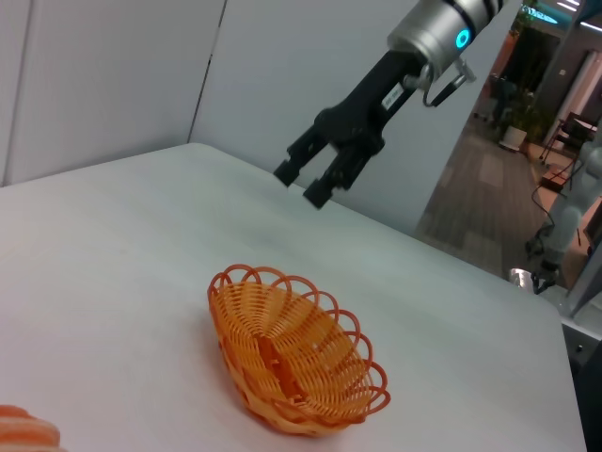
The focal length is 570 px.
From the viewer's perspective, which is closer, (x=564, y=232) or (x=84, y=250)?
(x=84, y=250)

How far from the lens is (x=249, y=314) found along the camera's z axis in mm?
461

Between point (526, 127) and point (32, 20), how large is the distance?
170.23 inches

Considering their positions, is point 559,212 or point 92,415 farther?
point 559,212

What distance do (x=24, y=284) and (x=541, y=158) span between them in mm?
4415

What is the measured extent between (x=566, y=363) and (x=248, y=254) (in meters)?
0.365

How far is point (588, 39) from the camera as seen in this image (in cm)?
396.0

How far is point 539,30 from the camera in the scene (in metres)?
4.034

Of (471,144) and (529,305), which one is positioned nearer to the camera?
(529,305)

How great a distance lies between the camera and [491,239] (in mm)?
2759

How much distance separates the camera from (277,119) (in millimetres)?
877

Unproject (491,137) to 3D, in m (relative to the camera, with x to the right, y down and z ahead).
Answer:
(1.510, -0.696, 4.430)

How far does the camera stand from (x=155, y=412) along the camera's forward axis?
36.6 cm

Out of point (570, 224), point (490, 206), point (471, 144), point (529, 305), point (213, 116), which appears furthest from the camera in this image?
point (471, 144)

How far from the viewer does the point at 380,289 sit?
639 millimetres

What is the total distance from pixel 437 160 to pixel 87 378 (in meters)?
0.596

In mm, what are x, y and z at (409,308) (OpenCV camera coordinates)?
(124, 86, 620)

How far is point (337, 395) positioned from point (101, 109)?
0.438 meters

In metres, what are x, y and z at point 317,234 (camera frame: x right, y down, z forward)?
(0.029, 0.007, 0.725)

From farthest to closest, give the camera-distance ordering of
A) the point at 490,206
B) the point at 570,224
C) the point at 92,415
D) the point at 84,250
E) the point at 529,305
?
the point at 490,206 > the point at 570,224 > the point at 529,305 > the point at 84,250 > the point at 92,415

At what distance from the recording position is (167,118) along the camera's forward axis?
2.712 ft

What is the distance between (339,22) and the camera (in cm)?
80.3

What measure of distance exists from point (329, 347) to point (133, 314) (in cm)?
15.6
